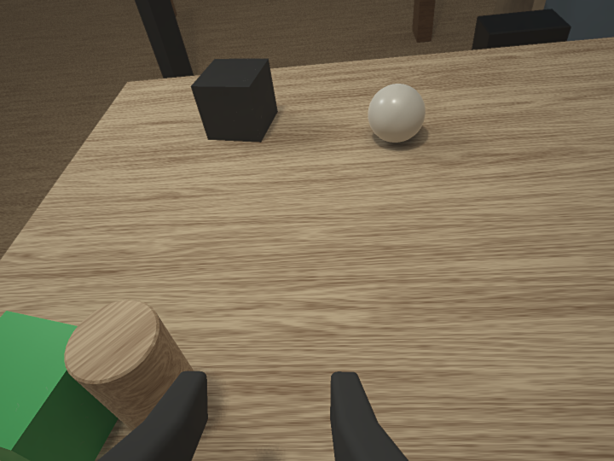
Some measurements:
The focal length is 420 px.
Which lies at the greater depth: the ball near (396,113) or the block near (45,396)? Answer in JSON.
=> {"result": "ball"}
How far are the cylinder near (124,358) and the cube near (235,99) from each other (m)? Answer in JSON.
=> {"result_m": 0.232}
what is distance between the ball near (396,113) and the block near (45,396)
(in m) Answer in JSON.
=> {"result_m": 0.259}
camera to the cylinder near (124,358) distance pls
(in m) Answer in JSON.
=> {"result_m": 0.147}
